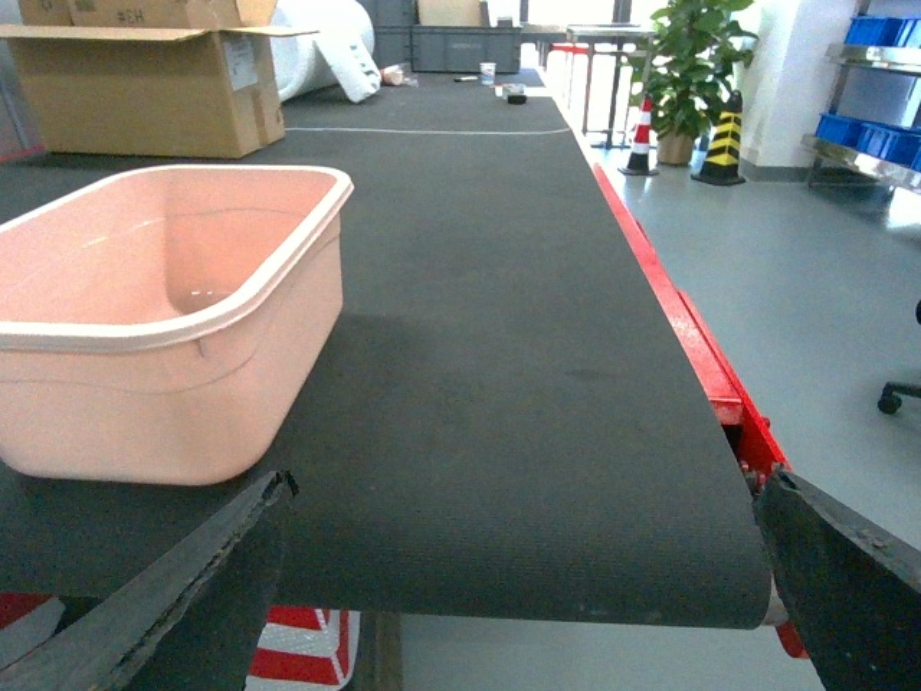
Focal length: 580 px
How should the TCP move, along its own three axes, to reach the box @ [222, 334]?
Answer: Left by 15.5 cm / down by 8.4 cm / forward by 21.3 cm.
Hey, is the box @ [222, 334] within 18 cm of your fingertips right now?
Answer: No.
